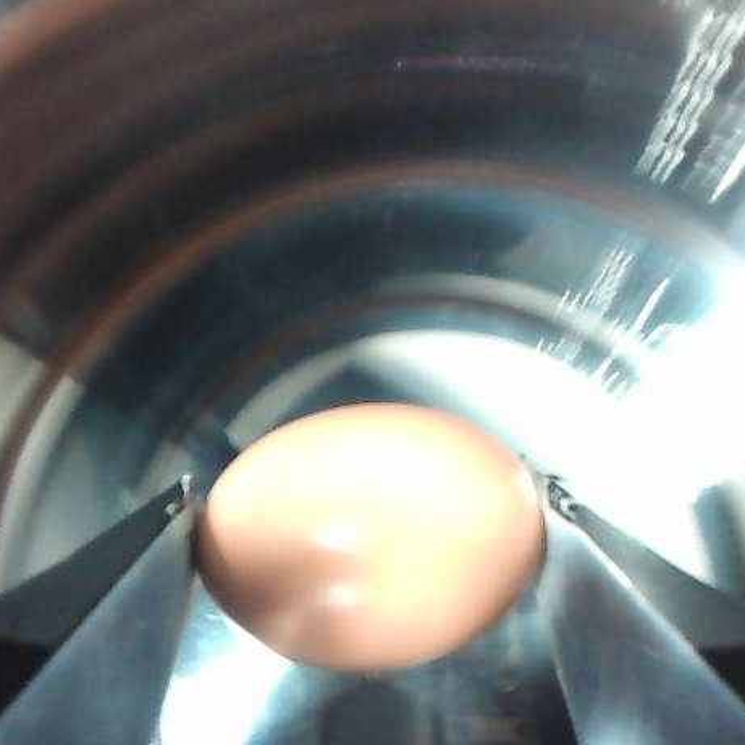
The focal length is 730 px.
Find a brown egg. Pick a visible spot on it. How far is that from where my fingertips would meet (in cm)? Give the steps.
Where the fingertips would meet: pixel (367, 495), depth ≈ 13.4 cm
Brown egg: pixel (372, 534), depth ≈ 10.5 cm
Ahead = object depth - fingertip depth = 10.5 - 13.4 = -2.9 cm
Right of the fingertips ≈ 0.1 cm
Down from the fingertips ≈ 0.0 cm
Straight-line distance = √(ahead² + right² + down²) = √((-2.9)² + 0.1² + 0.0²) = 2.9 cm
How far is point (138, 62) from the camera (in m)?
0.130
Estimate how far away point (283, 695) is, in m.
0.178
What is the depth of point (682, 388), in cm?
17.3
